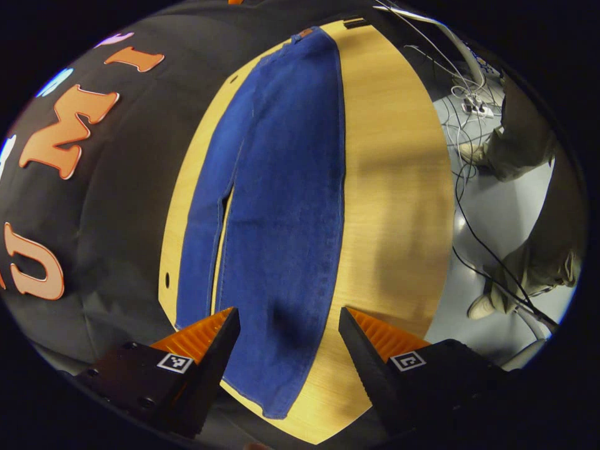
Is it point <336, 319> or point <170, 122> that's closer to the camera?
point <336, 319>

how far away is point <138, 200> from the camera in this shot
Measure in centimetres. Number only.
49.8

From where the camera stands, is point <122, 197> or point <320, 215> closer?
point <320, 215>

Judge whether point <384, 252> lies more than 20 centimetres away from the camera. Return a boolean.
false

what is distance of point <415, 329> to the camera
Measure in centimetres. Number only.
10.7

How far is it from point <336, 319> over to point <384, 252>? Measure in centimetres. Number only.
7.4

